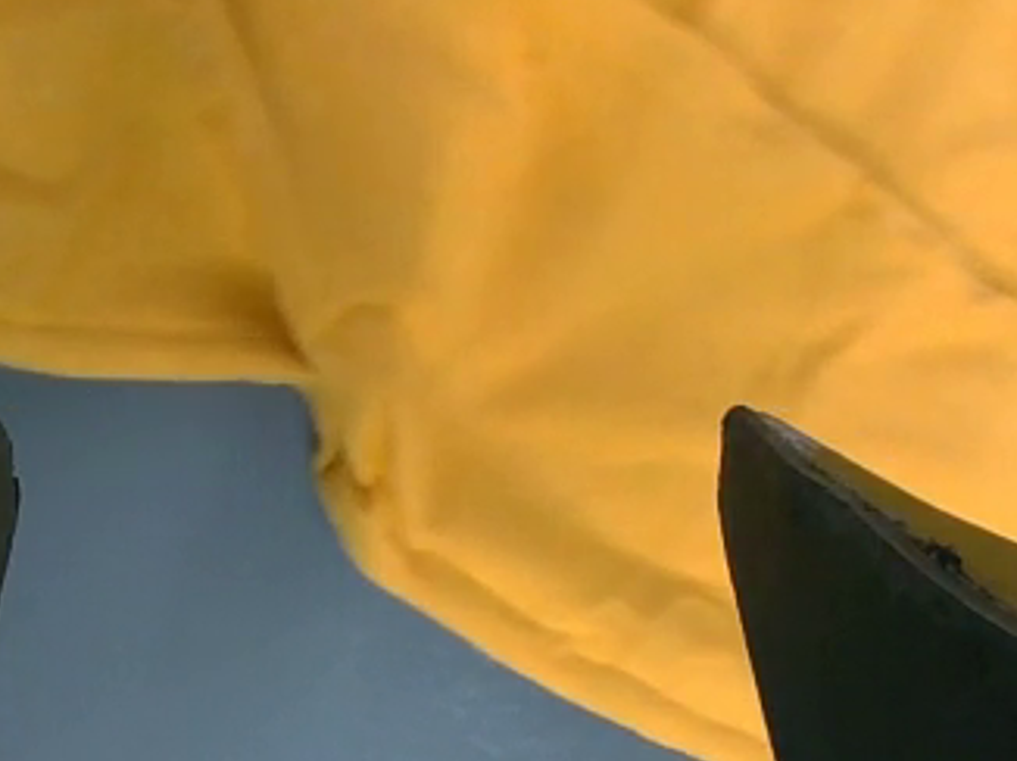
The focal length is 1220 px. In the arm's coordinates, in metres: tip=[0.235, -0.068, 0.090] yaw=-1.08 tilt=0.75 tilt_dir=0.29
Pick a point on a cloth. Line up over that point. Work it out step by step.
Cloth: pixel (541, 4)
Spot straight below the gripper: (297, 348)
Offset right in the image ≈ 0.044 m
Offset up in the image ≈ 0.059 m
Image right, in the arm's axes = (cos(yaw), sin(yaw)) = (cos(-1.08), sin(-1.08)) = (0.471, -0.882)
Image up, in the arm's axes = (-sin(yaw), cos(yaw)) = (0.882, 0.471)
Move = offset right · image right + offset up · image up = 0.044 · (0.471, -0.882) + 0.059 · (0.882, 0.471) = (0.073, -0.011) m
Goal = tip + move = (0.235, -0.068) + (0.073, -0.011) = (0.308, -0.079) m
Length of the move = √(0.073² + (-0.011)²) = 0.074 m
Lined up to begin with (within 0.02 m)? 0.074 ≥ 0.02, so no
